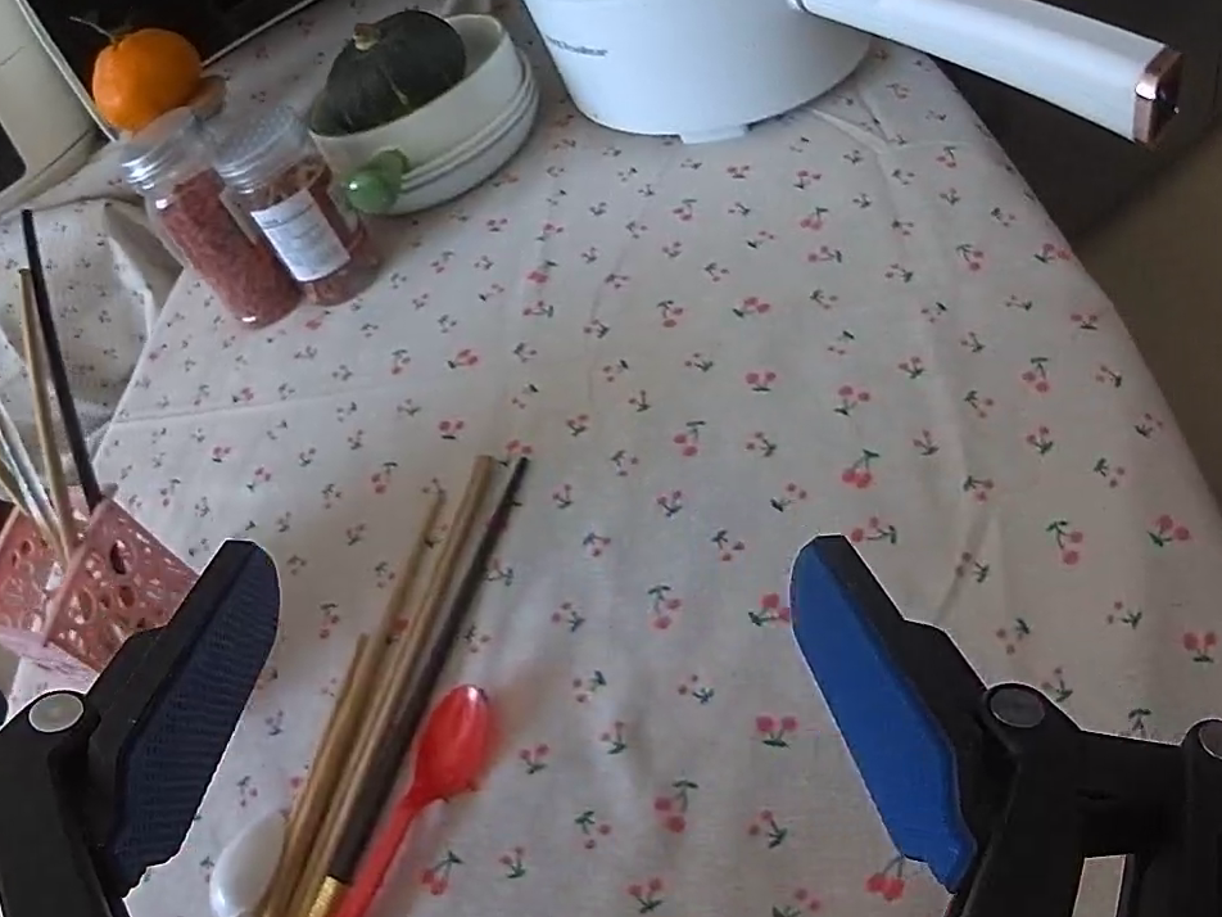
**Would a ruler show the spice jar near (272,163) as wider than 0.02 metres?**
Yes

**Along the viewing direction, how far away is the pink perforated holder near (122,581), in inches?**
11.2 inches

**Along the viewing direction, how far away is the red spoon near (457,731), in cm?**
26.1 centimetres

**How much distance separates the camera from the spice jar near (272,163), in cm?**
42.4 centimetres

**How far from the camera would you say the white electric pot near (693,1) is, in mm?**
387 millimetres

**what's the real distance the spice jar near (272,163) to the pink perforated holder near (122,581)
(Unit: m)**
0.244 metres

